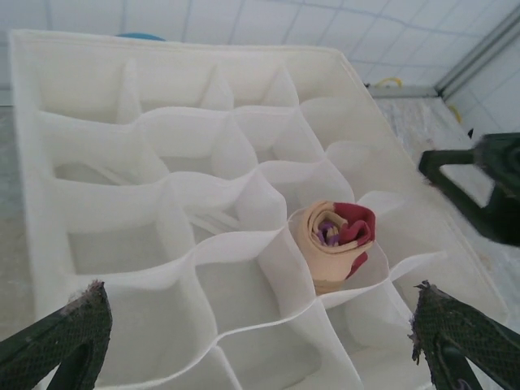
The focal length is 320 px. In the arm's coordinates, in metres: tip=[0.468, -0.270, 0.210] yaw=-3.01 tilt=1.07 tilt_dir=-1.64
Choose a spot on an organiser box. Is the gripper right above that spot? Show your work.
Organiser box: pixel (178, 47)
Where the gripper would land: (176, 359)
Gap right in the image ≈ -0.045 m
Gap up in the image ≈ 0.250 m
Image right, in the arm's axes = (cos(yaw), sin(yaw)) = (cos(-3.01), sin(-3.01)) = (-0.991, -0.131)
Image up, in the arm's axes = (-sin(yaw), cos(yaw)) = (0.131, -0.991)
Move = gap right × image right + gap up × image up = -0.045 × (-0.991, -0.131) + 0.250 × (0.131, -0.991) = (0.077, -0.242) m
Goal = tip + move = (0.468, -0.270) + (0.077, -0.242) = (0.545, -0.512) m
Length of the move = √(0.077² + (-0.242)²) = 0.254 m
Lined up (within 0.02 m)? 0.254 ≥ 0.02, so no
